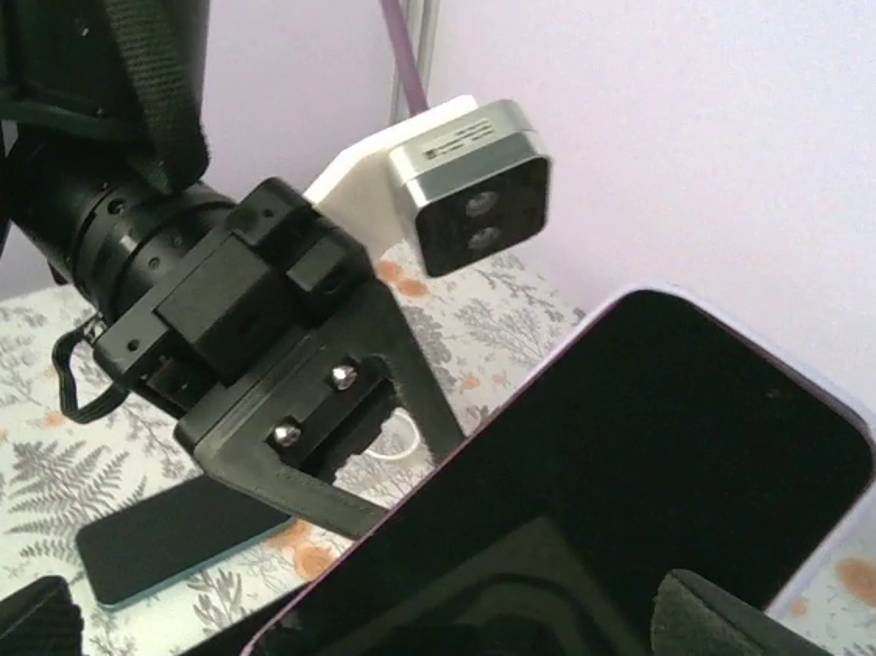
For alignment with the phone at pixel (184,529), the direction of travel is left.
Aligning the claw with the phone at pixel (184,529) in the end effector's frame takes 5.3 in to the left and 8.9 in down.
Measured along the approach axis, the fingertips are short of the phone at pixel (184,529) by 12.1 in.
